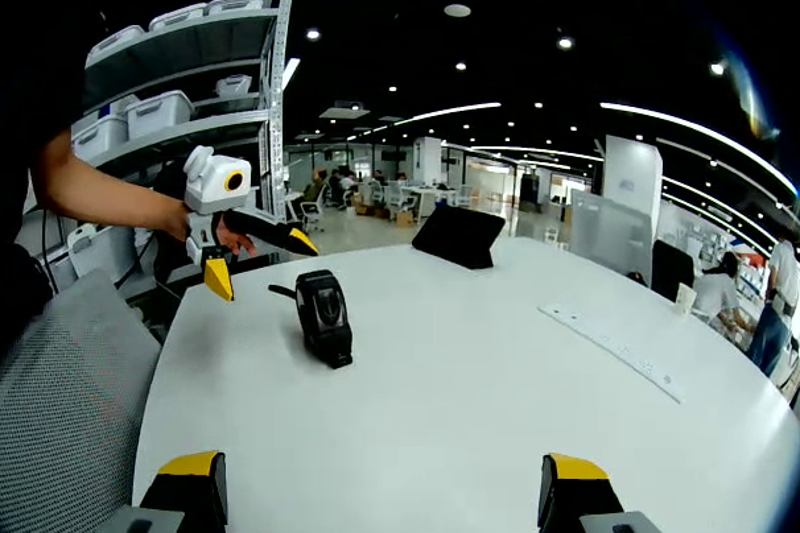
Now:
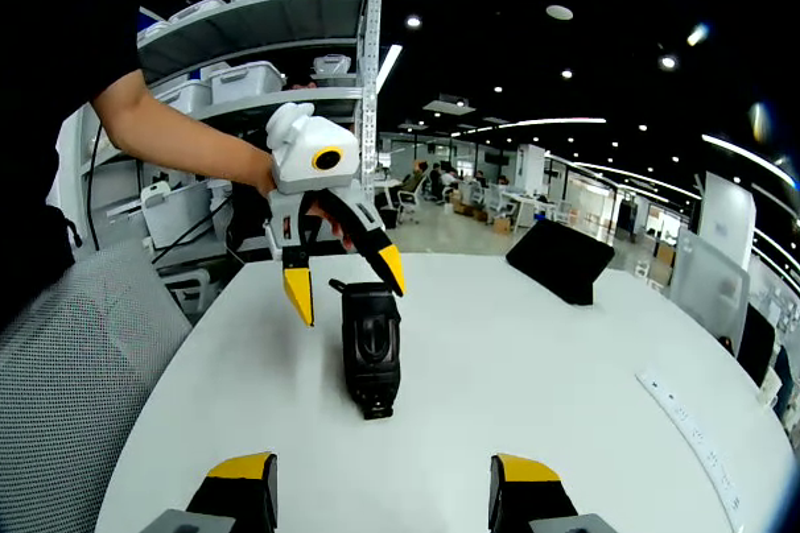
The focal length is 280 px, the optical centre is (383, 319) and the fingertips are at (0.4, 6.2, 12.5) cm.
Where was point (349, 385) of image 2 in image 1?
[313, 350]
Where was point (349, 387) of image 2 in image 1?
[313, 351]
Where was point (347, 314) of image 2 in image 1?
[305, 294]
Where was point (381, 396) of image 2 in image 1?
[342, 348]
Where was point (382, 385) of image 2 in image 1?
[340, 339]
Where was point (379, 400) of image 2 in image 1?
[340, 352]
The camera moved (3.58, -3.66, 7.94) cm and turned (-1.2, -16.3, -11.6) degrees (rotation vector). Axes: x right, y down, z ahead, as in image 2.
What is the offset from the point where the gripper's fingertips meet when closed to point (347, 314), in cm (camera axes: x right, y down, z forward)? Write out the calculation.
In image 1: (305, 294)
Lens distortion: too large to triangulate
Depth ≈ 22.0 cm
Right of the camera = (x − centre x) × depth / focal length = (347 − 383) × 22.0 / 280 = -2.8 cm
Down from the camera = (y − centre y) × depth / focal length = (314 − 319) × 22.0 / 280 = -0.4 cm
Offset = (right, down, depth) − fingertips = (-2.8, -0.4, 22.0) − (0.4, 6.2, 12.5) = (-3.2, -6.6, 9.5) cm
Between the fingers? no
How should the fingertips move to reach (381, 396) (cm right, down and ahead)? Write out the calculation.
In image 1: (342, 348)
Lens distortion: small
With the camera's turn undone = (342, 348) rotated by (1.2, 16.3, 11.6) degrees = (417, 341)
Parallax in y = 341 − 396 = -55 px
Pixels from centre = 341 − 319 = 22 px
Depth = (focal length × move down − pixels from centre × move ahead) / parallax = (280 × (-3.66) − 22 × 7.94) / (-55) = (-1024.8 − 174.68) / (-55) = -1199.48 / (-55) = 21.8 cm
Right of the camera ≈ -0.2 cm
Down from the camera ≈ 6.2 cm
Offset = (right, down, depth) − fingertips = (-0.2, 6.2, 21.8) − (0.4, 6.2, 12.5) = (-0.6, 0.0, 9.3) cm
Between the fingers? no
